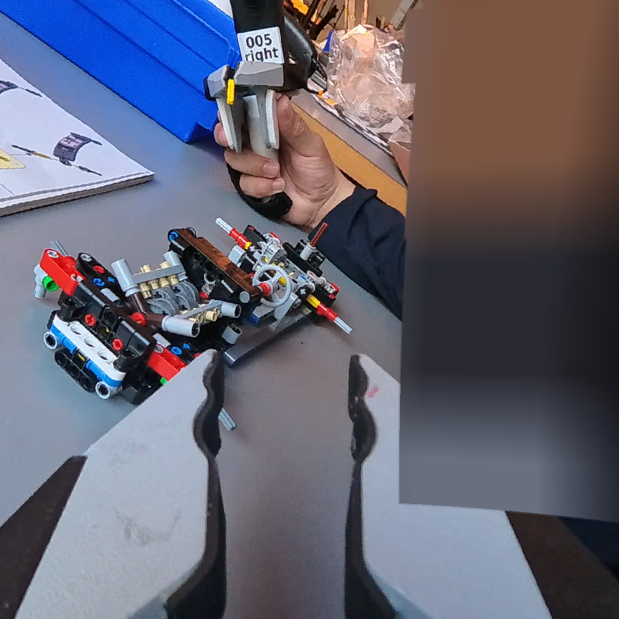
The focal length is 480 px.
Question: From where this photo was taken, how far away is the spot at (184, 358)? Answer in m. Return JSON.
Answer: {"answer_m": 0.218}

Question: From where this photo was taken, how far away is the spot at (326, 300)? Answer in m. Return JSON.
Answer: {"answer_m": 0.380}

Question: From where this photo was taken, how far away is the spot at (200, 326)? Answer in m. Return JSON.
Answer: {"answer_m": 0.245}

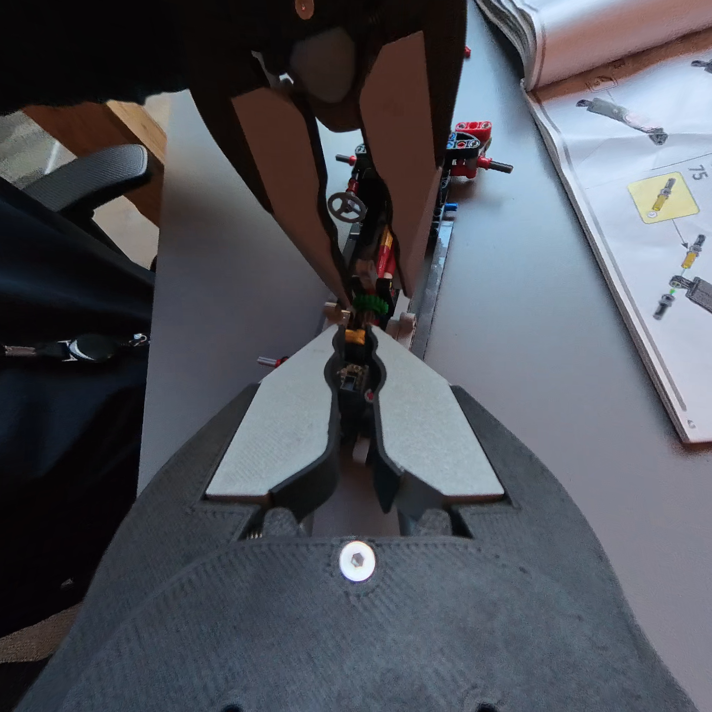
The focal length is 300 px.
Question: From where this photo was taken, how far away is the spot at (524, 56)? Answer in m. Return JSON.
Answer: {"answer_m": 0.219}

Question: From where this photo was taken, how far away is the spot at (350, 219)? Answer in m. Return JSON.
Answer: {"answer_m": 0.181}

Question: From where this photo was taken, how far away is the spot at (348, 16)? Answer in m. Return JSON.
Answer: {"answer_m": 0.094}

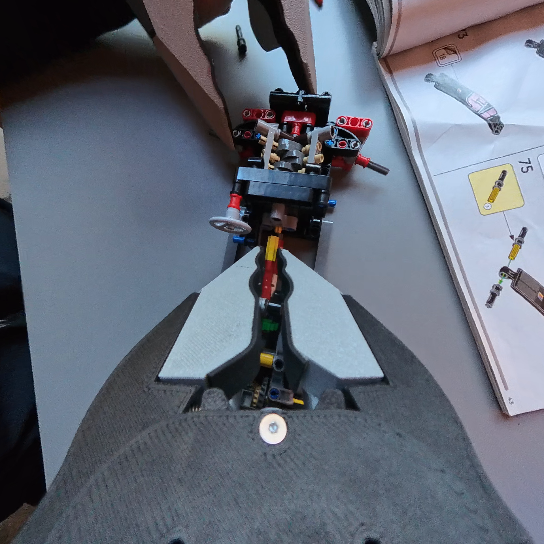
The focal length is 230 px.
Question: From where this photo was taken, how far away is the spot at (280, 336)? Answer in m. Return JSON.
Answer: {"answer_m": 0.134}

Question: From where this photo was taken, how far away is the spot at (292, 176)? Answer in m. Return JSON.
Answer: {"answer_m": 0.125}

Question: From where this photo was taken, how far away is the spot at (65, 178)? Answer in m. Return JSON.
Answer: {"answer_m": 0.206}

